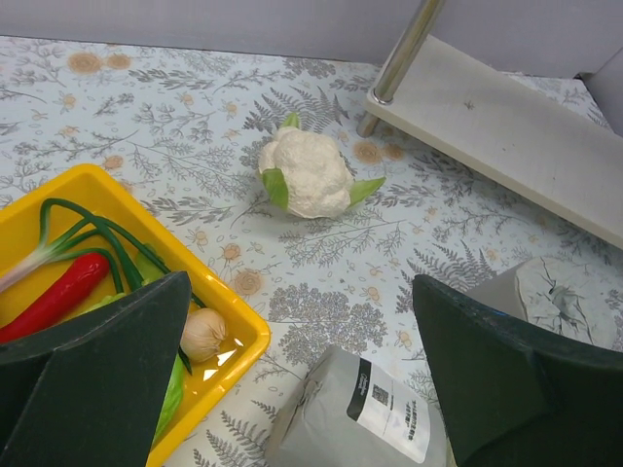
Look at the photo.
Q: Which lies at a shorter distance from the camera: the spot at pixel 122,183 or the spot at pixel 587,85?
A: Between the spot at pixel 122,183 and the spot at pixel 587,85, the one that comes first in depth is the spot at pixel 122,183.
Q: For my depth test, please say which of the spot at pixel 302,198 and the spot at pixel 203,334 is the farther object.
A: Comparing the spot at pixel 203,334 and the spot at pixel 302,198, the more distant object is the spot at pixel 302,198.
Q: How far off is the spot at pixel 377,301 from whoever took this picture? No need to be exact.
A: The distance from the camera to the spot at pixel 377,301 is 431 millimetres.
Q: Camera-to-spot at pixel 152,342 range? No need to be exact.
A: In this image, the depth of the spot at pixel 152,342 is roughly 114 millimetres.
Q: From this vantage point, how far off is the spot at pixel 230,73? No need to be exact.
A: As far as I can tell, the spot at pixel 230,73 is 535 millimetres from the camera.
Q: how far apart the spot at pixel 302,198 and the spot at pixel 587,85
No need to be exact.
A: Measured in 3D, the distance from the spot at pixel 302,198 to the spot at pixel 587,85 is 751 millimetres.
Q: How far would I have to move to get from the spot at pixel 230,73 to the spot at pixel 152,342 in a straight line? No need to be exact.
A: The direct distance between the spot at pixel 230,73 and the spot at pixel 152,342 works out to 499 millimetres.
